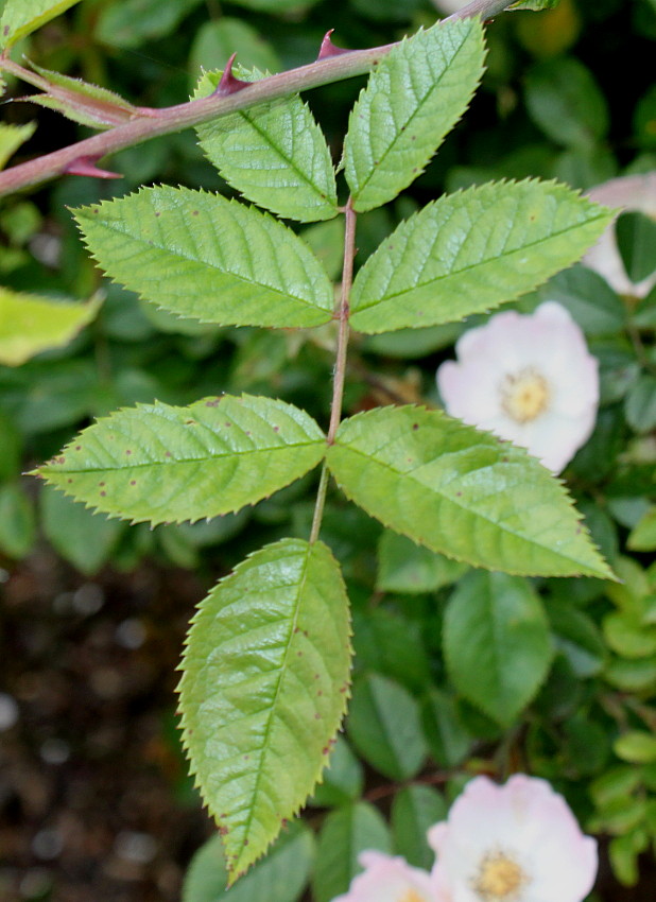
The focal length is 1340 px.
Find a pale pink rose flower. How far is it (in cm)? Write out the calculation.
Pixel: (527, 383)
Endpoints: (459, 339), (592, 428)
Size in pixels = sqrt((592 - 459)^2 + (428 - 339)^2) = 160 px
True size ≈ 3.7 cm
Distance from the camera = focal length * true size / size in pixels = 1340 * 3.7 / 160 = 31.0 cm
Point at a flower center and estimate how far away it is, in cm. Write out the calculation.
Pixel: (524, 395)
Endpoints: (519, 421), (530, 367)
Size in pixels = sqrt((530 - 519)^2 + (421 - 367)^2) = 55 px
True size ≈ 1.3 cm
Distance from the camera = focal length * true size / size in pixels = 1340 * 1.3 / 55 = 31.7 cm
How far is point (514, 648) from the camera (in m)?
0.305
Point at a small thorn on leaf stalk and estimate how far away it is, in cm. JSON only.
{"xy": [89, 169], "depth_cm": 20.7}
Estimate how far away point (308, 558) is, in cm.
21.9
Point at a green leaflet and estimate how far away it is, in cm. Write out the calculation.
Pixel: (265, 689)
Endpoints: (234, 877), (291, 539)
Size in pixels = sqrt((291 - 234)^2 + (877 - 539)^2) = 343 px
True size ≈ 5.4 cm
Distance from the camera = focal length * true size / size in pixels = 1340 * 5.4 / 343 = 21.1 cm
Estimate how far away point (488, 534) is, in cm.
20.5
